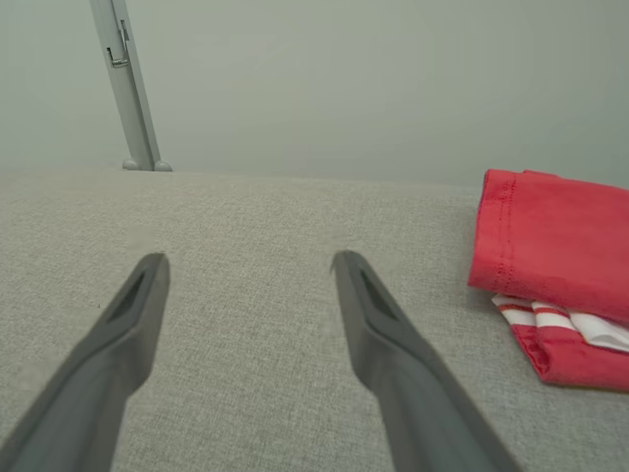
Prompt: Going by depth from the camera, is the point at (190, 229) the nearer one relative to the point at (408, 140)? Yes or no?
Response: yes

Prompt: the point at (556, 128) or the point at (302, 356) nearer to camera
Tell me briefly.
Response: Looks like the point at (302, 356).

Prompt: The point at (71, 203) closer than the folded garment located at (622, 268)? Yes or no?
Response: no

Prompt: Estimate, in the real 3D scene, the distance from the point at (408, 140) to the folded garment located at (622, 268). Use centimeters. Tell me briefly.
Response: Best guess: 42.4 cm.

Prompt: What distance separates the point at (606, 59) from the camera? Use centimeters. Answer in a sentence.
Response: That's 51.0 cm.

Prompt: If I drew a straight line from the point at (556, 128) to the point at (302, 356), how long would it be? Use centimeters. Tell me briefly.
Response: About 50.1 cm apart.

